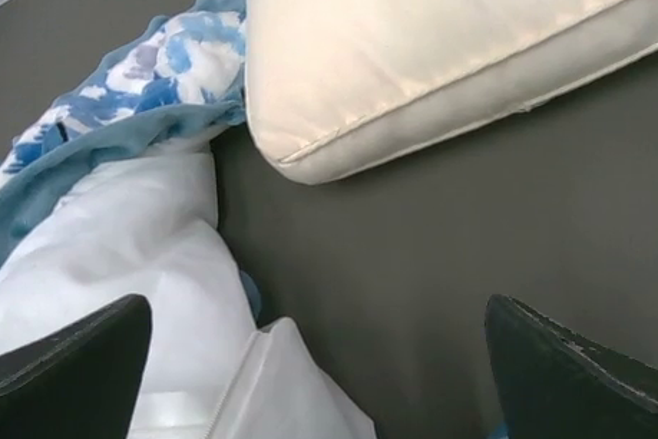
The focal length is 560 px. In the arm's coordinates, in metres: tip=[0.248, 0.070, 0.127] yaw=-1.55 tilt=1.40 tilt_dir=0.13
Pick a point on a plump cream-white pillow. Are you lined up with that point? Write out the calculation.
Plump cream-white pillow: pixel (422, 10)
Where the gripper would land, going straight down: (453, 390)
Offset right in the image ≈ 0.026 m (as if seen from straight overhead; perspective puts the point's pixel left of the landing spot)
Offset up in the image ≈ 0.138 m
Image right, in the arm's axes = (cos(yaw), sin(yaw)) = (cos(-1.55), sin(-1.55)) = (0.021, -1.000)
Image up, in the arm's axes = (-sin(yaw), cos(yaw)) = (1.000, 0.021)
Move = offset right * image right + offset up * image up = 0.026 * (0.021, -1.000) + 0.138 * (1.000, 0.021) = (0.139, -0.023) m
Target = tip + move = (0.248, 0.070) + (0.139, -0.023) = (0.387, 0.047) m
Distance to move = sqrt(0.139^2 + (-0.023)^2) = 0.141 m
Lined up (within 0.02 m)? 0.141 >= 0.02, so no
